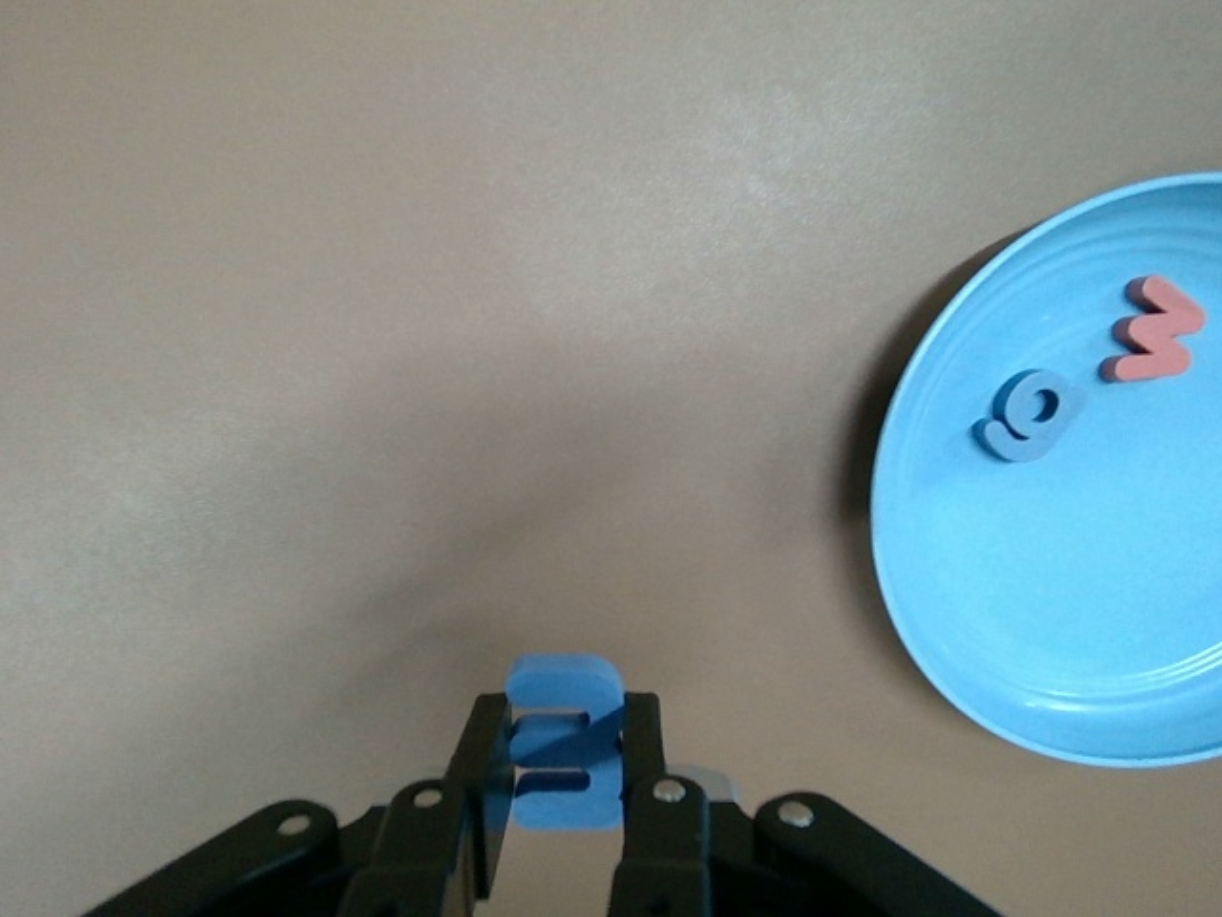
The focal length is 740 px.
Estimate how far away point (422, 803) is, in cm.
11.5
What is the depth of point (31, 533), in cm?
26.4
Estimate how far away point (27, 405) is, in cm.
25.5
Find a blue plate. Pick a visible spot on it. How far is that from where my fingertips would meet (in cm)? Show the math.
Where the fingertips would meet: at (566, 730), depth ≈ 16.4 cm
Blue plate: at (1051, 583), depth ≈ 26.4 cm
Forward = object depth − fingertip depth = 26.4 − 16.4 = 10.0 cm
Right of the fingertips ≈ 16.8 cm
Down from the fingertips ≈ -1.6 cm
Straight-line distance = √(forward² + right² + down²) = √(10.0² + 16.8² + (-1.6)²) = 19.6 cm
